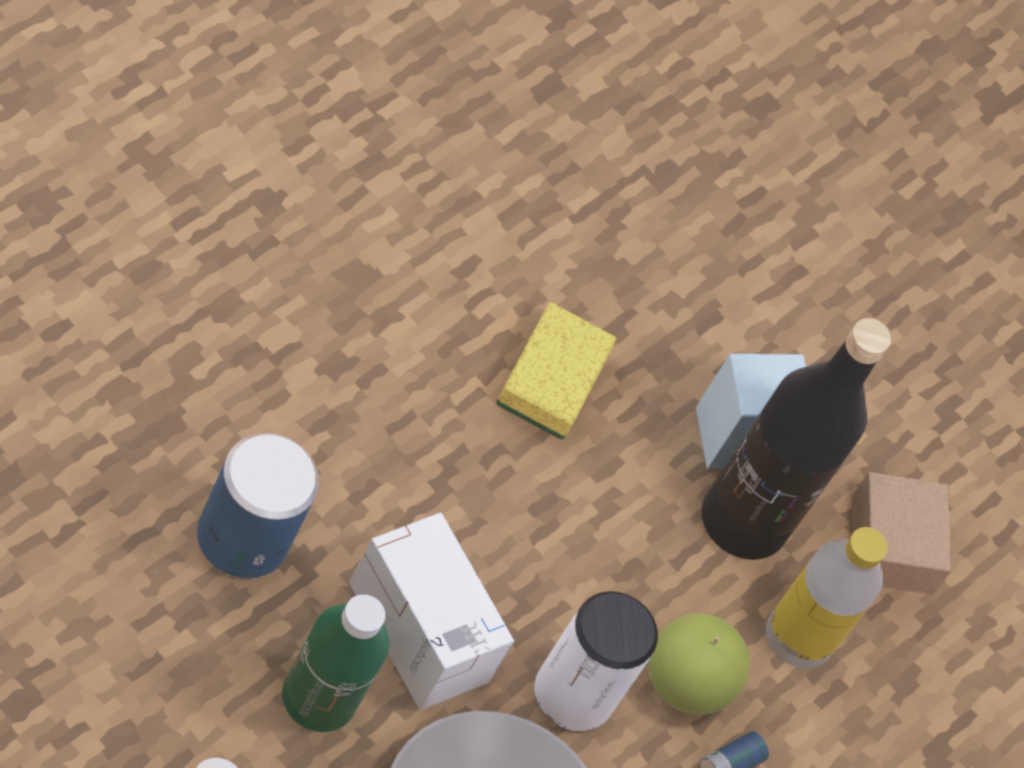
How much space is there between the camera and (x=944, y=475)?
3.407 metres

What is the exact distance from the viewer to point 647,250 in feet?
11.279

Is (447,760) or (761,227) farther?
(761,227)

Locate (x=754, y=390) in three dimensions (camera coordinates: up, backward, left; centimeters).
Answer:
(-0.5, -328.5, -19.5)

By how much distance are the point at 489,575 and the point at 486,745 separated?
15.5 centimetres

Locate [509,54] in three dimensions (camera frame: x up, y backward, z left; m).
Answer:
(0.282, -3.499, 0.002)

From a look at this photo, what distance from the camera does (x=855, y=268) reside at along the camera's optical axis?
3.488 metres

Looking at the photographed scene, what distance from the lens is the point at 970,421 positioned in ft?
11.292

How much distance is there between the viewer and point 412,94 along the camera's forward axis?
135.86 inches

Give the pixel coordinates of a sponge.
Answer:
(556, 371)

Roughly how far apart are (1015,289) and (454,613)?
67.3 centimetres

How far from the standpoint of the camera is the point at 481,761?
3150 millimetres

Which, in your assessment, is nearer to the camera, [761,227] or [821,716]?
[821,716]

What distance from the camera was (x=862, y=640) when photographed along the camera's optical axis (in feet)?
10.845

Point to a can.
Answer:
[596,661]

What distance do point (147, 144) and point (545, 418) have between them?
399 mm

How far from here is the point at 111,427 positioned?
10.541 feet

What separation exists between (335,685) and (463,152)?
570mm
